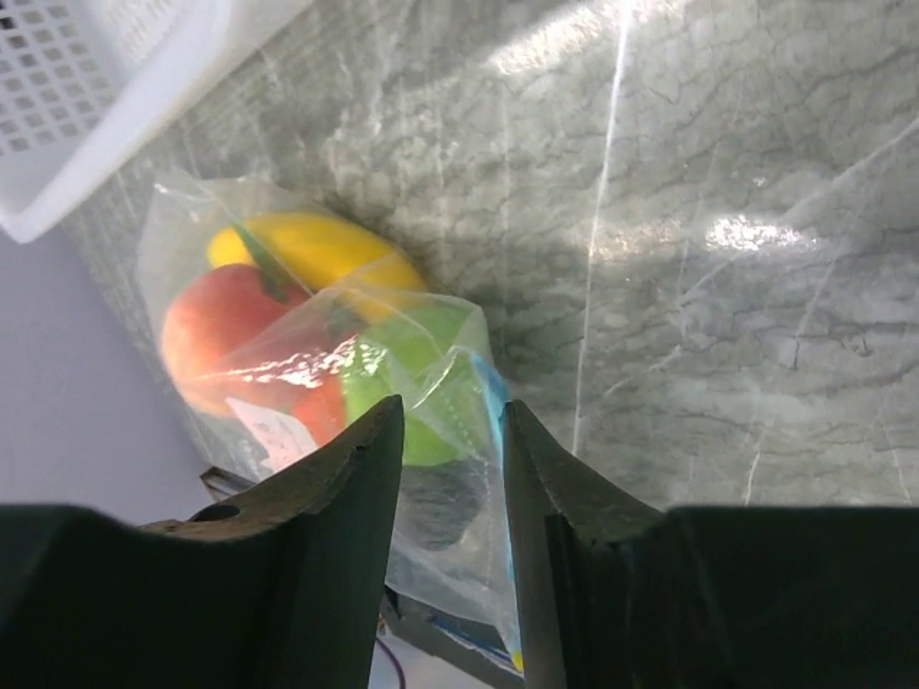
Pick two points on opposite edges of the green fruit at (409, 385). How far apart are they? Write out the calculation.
Actual size ≈ 5.1 cm
Edge pixels: (344, 396), (478, 374)
Size in pixels = √((478 − 344)² + (396 − 374)²) = 136 px
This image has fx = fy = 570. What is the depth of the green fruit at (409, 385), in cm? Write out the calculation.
Depth = focal length × actual size ÷ size in pixels = 570 × 5.1 ÷ 136 = 21.4 cm
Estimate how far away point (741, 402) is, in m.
0.20
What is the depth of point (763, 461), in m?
0.21
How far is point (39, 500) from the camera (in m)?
0.64
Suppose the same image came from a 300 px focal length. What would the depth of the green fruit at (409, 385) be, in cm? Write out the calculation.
Depth = focal length × actual size ÷ size in pixels = 300 × 5.1 ÷ 136 = 11.2 cm
